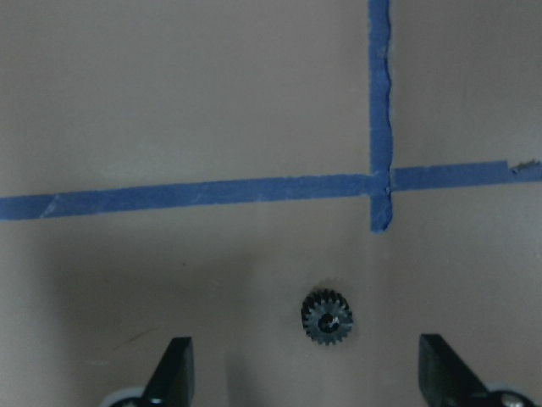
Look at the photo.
please estimate depth for the spot at pixel (356,75)
No need to be exact. Reply in plain English.
=> The spot at pixel (356,75) is at a depth of 16 centimetres.
what is distance of the spot at pixel (360,139) to the camera
No need to be exact. Reply in plain English.
=> The distance from the camera to the spot at pixel (360,139) is 16 centimetres.
Camera-to-spot at pixel (201,267) range? No need to be exact. Reply in plain English.
=> The spot at pixel (201,267) lies at roughly 17 centimetres from the camera.
